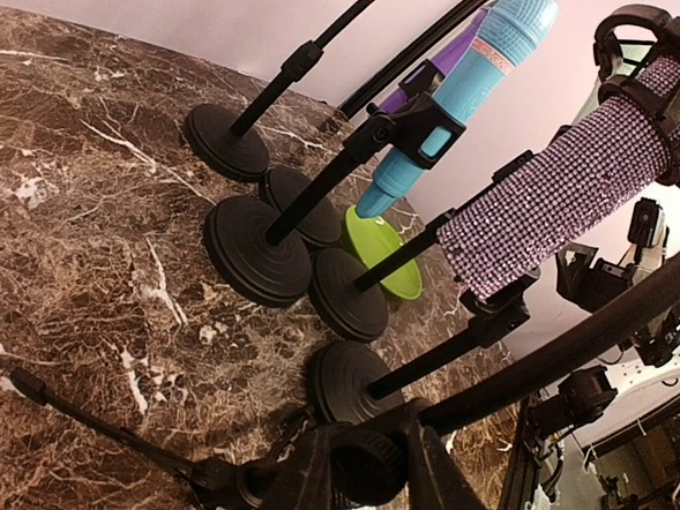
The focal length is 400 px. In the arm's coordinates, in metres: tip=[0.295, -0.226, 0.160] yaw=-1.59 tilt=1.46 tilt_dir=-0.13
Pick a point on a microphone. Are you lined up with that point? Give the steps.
Microphone: pixel (596, 166)
Going straight down, the gripper lands at: (369, 444)
Gap right in the image ≈ 0.026 m
Gap up in the image ≈ 0.072 m
Image right, in the arm's axes = (cos(yaw), sin(yaw)) = (cos(-1.59), sin(-1.59)) = (-0.019, -1.000)
Image up, in the arm's axes = (-sin(yaw), cos(yaw)) = (1.000, -0.019)
Move = gap right · image right + gap up · image up = 0.026 · (-0.019, -1.000) + 0.072 · (1.000, -0.019) = (0.072, -0.027) m
Goal = tip + move = (0.295, -0.226) + (0.072, -0.027) = (0.367, -0.253) m
Length of the move = √(0.072² + (-0.027)²) = 0.077 m
Lined up (within 0.02 m)? 0.077 ≥ 0.02, so no
